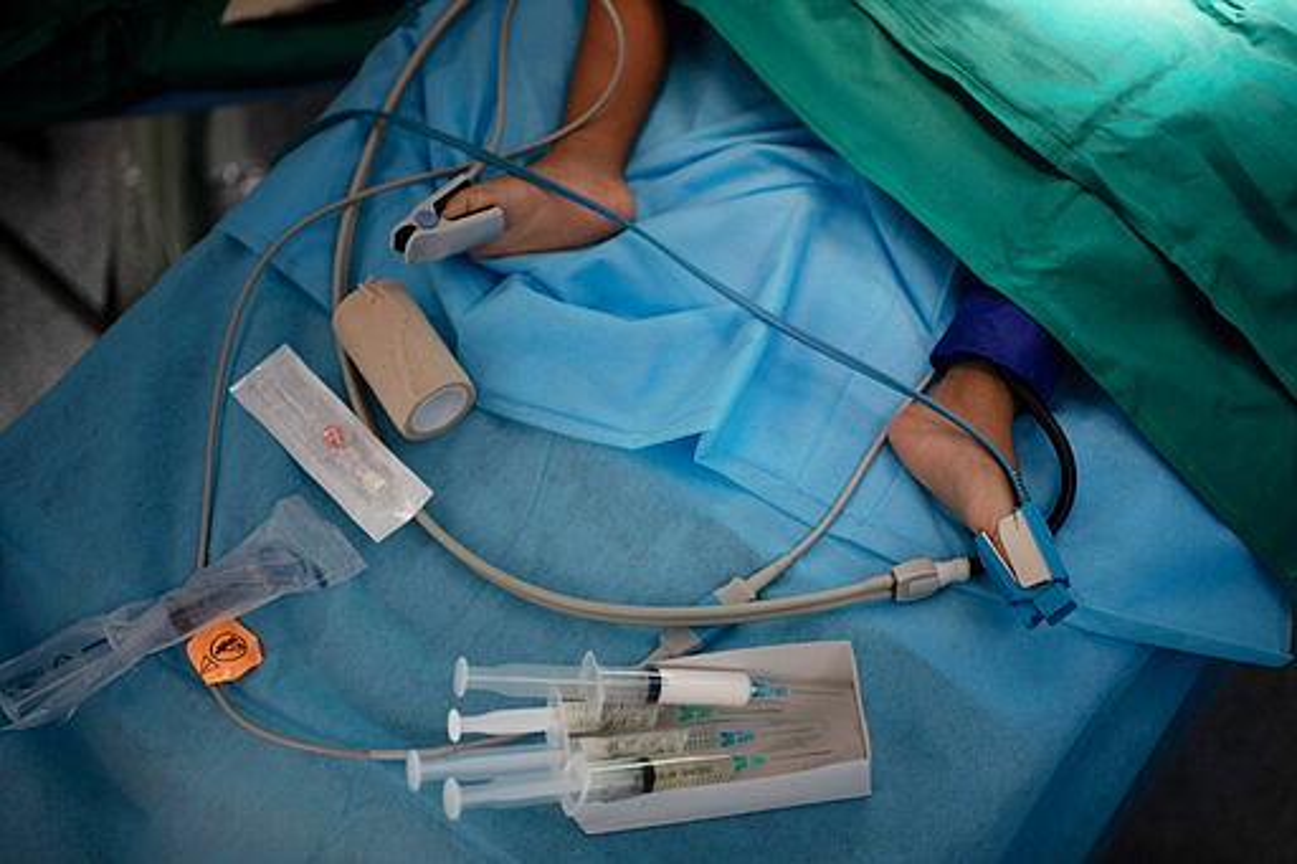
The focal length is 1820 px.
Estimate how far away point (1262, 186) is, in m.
0.836
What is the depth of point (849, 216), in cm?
90.8
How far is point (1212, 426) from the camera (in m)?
0.834
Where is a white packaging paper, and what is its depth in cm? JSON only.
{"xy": [330, 444], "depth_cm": 87.1}
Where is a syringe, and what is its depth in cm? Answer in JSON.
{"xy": [614, 746], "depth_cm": 76.5}
